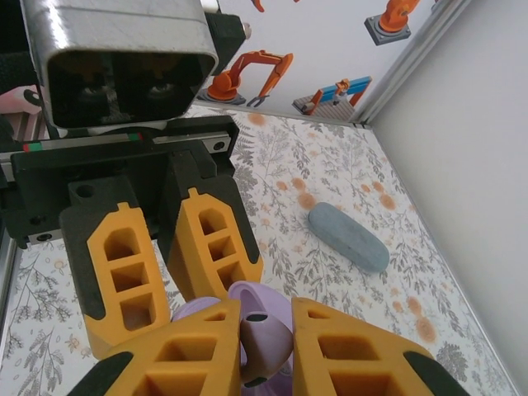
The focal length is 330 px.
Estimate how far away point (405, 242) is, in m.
0.644
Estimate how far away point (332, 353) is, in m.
0.073
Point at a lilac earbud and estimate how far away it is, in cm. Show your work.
Position in the image: (266, 338)
Edges: (265, 312), (267, 378)
Size in the image = √((267 - 265)² + (378 - 312)²) = 66 px
True size ≈ 1.7 cm
Distance from the camera = focal length × true size / size in the image = 330 × 1.7 / 66 = 8.5 cm
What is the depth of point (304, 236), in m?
0.560
